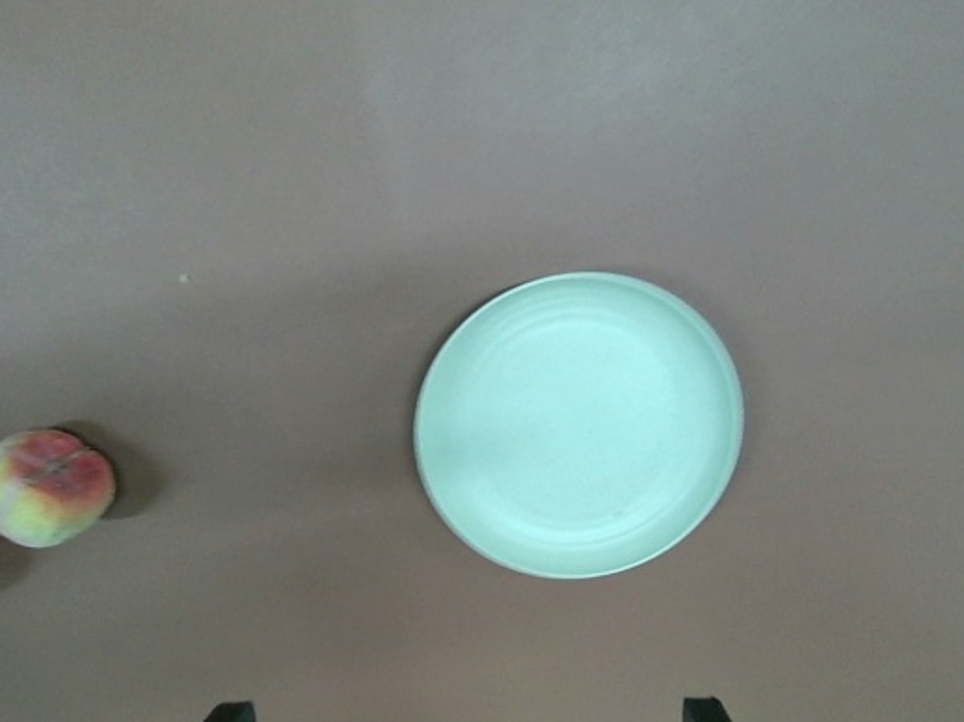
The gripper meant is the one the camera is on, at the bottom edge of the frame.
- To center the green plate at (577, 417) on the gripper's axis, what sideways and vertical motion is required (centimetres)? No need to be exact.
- 6 centimetres to the right; 4 centimetres up
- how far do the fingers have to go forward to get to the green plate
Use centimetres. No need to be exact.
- roughly 36 centimetres
